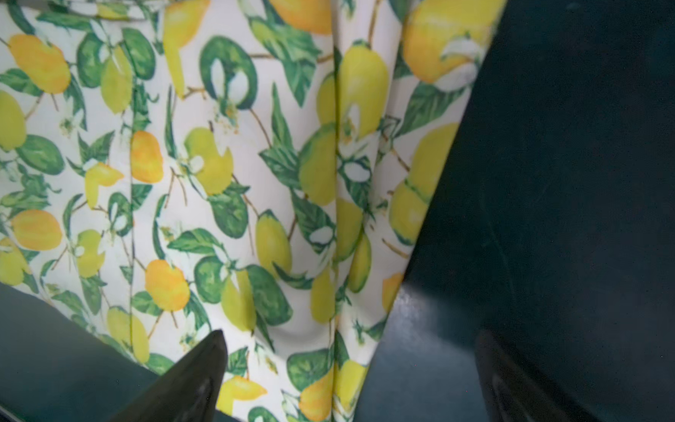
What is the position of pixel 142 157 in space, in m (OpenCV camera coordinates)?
(-0.083, -0.022, 0.112)

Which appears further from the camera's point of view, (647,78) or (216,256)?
(216,256)

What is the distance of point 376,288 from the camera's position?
3.74 inches

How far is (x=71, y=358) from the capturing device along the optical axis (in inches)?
9.16

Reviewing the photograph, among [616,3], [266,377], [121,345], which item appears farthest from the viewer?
[121,345]

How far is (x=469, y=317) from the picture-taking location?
98mm

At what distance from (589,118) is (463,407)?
0.365ft

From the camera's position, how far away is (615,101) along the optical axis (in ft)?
0.222

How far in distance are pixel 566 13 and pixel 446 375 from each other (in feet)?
0.408

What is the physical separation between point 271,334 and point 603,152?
0.394 ft

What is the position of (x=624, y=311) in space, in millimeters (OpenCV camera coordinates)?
(92, 30, 79)

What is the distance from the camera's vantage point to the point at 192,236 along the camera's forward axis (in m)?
0.108

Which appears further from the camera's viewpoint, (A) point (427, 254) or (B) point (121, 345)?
(B) point (121, 345)

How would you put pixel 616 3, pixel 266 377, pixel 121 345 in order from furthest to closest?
pixel 121 345, pixel 266 377, pixel 616 3

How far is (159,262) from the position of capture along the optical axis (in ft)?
0.388

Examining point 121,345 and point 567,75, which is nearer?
point 567,75

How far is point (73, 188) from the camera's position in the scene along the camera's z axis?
0.428 feet

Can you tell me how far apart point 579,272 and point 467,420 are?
0.242 ft

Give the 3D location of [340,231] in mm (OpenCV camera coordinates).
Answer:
(1, 6, 91)

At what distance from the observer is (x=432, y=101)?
0.077 meters

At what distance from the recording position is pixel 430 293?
10.2cm

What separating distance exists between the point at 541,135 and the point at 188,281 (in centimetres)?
14.2

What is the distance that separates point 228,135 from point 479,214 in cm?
9.1
